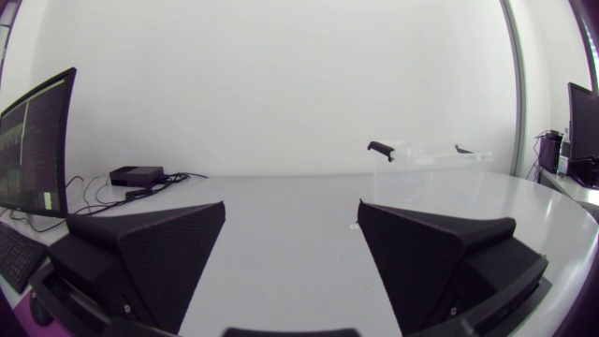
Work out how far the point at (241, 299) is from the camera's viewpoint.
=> Roughly 24.5 cm.
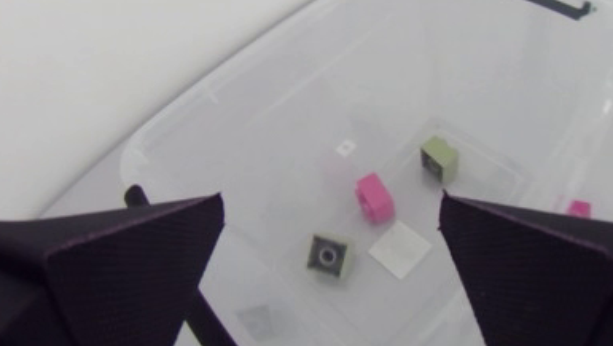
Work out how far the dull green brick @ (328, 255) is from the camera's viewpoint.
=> Roughly 29.3 cm.
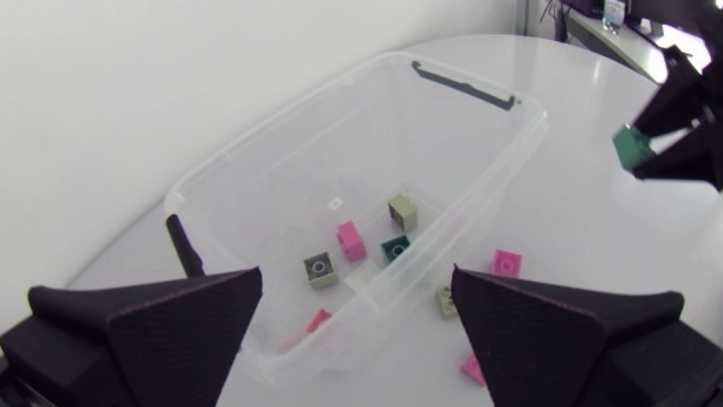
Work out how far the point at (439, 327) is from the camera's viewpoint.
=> Roughly 29.4 cm.
